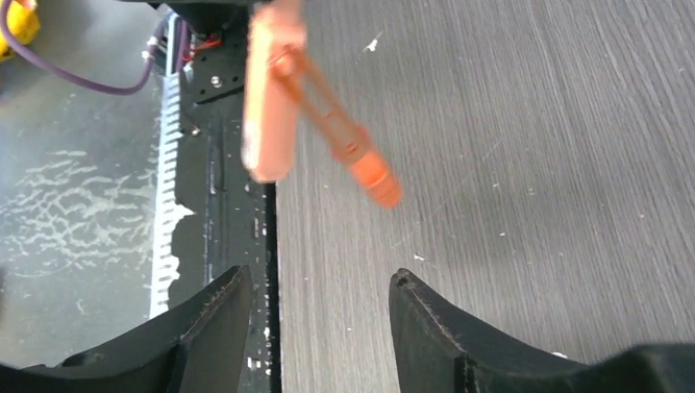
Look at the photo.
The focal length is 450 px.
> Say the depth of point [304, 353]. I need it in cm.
33 centimetres.
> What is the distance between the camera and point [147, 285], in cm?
41 centimetres.
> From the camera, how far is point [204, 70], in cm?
46 centimetres.
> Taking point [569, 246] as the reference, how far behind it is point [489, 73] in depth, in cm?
6 centimetres.
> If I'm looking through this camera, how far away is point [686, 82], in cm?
29 centimetres.
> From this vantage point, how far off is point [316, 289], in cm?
34 centimetres.
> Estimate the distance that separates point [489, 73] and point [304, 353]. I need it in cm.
25 centimetres.
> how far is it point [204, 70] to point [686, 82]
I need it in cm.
40 centimetres.
